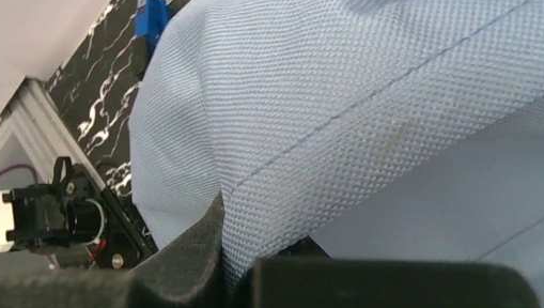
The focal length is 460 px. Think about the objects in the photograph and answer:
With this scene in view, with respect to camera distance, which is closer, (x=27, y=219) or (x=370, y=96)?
(x=370, y=96)

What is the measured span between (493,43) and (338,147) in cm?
3.3

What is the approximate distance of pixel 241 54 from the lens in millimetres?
104

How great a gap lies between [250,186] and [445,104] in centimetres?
4.0

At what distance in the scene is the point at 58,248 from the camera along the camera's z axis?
60.2 cm

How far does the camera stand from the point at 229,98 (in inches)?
4.01

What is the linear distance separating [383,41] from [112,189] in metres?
0.660

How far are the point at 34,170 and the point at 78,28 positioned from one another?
9.87 inches

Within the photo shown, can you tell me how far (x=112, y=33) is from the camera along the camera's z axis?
73.5cm

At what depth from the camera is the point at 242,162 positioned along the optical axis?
3.71 inches

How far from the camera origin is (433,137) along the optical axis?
3.35 inches

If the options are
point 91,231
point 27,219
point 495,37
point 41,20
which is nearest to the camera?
point 495,37

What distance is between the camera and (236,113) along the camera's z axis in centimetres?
9.9

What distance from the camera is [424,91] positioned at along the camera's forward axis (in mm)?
83

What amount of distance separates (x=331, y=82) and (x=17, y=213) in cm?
56.9

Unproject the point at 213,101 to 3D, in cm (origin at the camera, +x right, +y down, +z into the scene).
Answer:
(-1.3, -1.2, 10.5)

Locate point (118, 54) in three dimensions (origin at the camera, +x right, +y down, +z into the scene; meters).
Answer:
(-0.242, -0.157, 0.722)

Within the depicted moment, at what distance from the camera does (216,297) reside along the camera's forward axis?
0.212 ft

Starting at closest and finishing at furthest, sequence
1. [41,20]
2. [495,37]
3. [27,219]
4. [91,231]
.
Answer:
[495,37]
[27,219]
[91,231]
[41,20]

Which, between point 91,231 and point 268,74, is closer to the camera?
point 268,74

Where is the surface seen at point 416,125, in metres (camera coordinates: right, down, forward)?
(0.026, -0.005, 0.084)

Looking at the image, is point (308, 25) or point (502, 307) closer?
point (502, 307)

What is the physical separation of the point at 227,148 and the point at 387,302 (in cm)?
6.9
